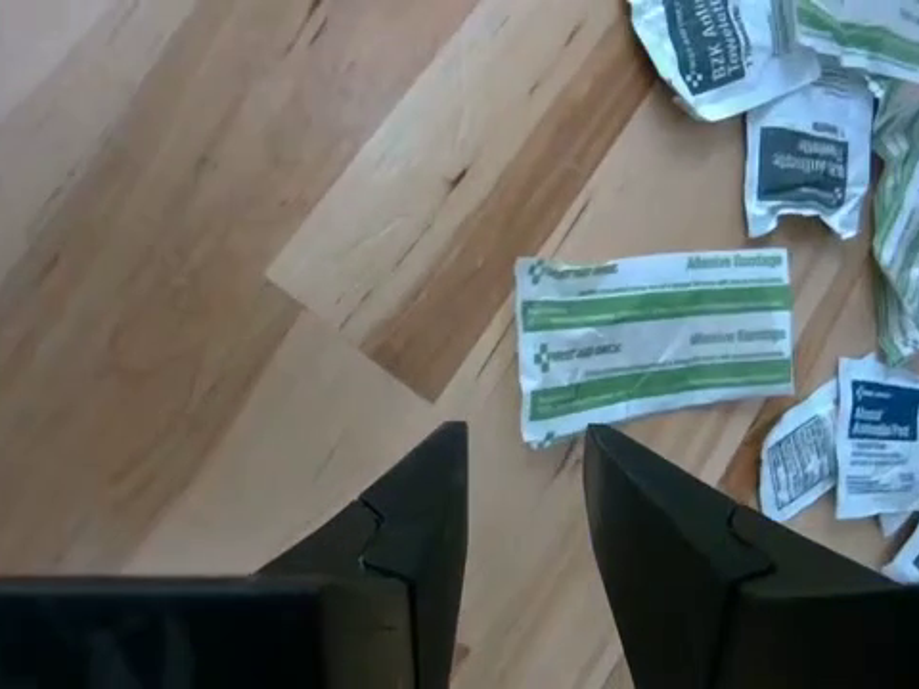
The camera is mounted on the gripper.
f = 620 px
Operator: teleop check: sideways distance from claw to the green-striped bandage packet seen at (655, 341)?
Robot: Approximately 38 mm right.
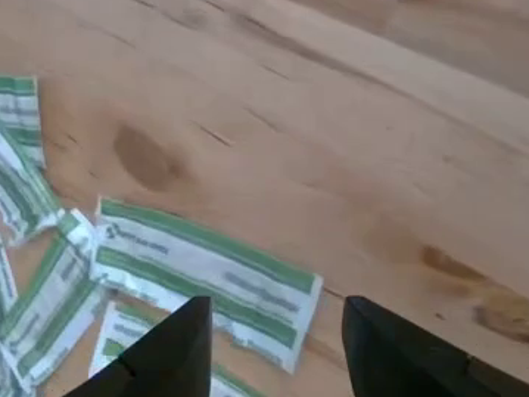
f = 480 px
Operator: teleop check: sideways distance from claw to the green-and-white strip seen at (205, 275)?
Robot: Approximately 22 mm left.
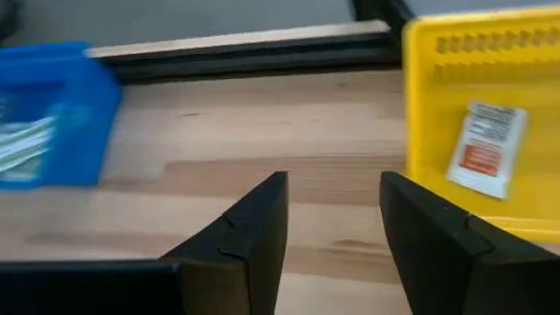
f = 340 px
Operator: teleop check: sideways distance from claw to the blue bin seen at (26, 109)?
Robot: Approximately 280 mm left.
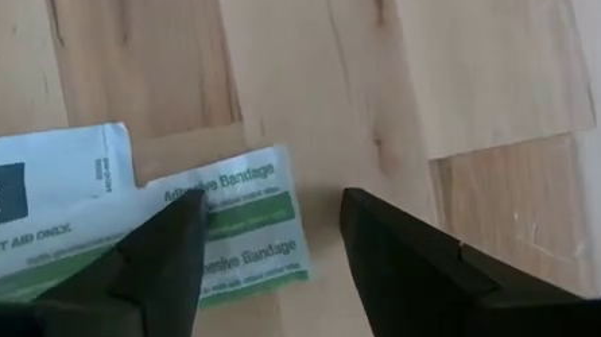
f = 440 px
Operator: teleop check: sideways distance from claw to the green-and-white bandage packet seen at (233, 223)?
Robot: Approximately 12 mm left.
